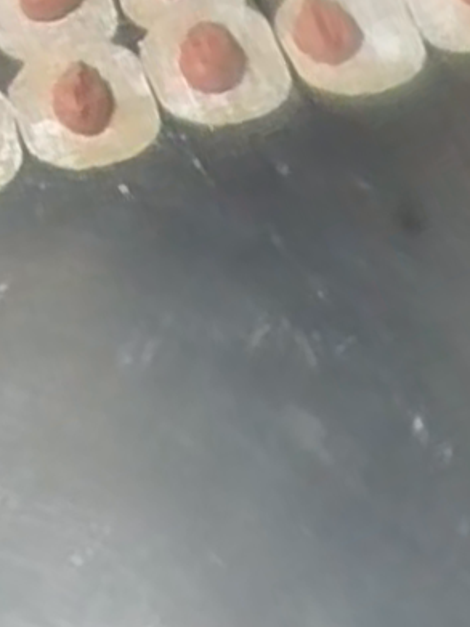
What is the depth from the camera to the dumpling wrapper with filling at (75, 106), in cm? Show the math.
Opposite edges: (10, 104), (157, 104)
Physical size across the line of sight ≈ 7.8 cm
Size in the image = 157 − 10 = 147 px
Focal length ≈ 1220 px
Distance = focal length × physical size / size in the image = 1220 × 7.8 / 147 = 64.7 cm
